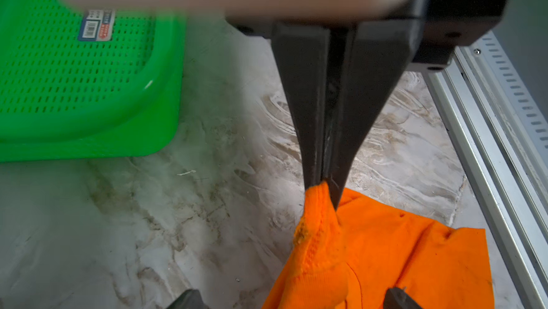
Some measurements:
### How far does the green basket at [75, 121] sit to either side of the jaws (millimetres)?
Left by 128 mm

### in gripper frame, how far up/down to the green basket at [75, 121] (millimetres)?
Up by 61 mm

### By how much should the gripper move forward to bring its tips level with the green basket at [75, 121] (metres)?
Around 0.061 m

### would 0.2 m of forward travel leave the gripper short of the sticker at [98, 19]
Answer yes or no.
Yes

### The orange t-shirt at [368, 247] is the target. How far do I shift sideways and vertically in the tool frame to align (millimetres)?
Right by 66 mm; down by 49 mm

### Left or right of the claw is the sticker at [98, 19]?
Left

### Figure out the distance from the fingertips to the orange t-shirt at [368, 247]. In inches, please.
Around 4.5 in

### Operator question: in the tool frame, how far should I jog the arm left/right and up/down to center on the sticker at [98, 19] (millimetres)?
Left by 246 mm; up by 137 mm

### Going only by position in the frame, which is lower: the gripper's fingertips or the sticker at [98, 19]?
The gripper's fingertips

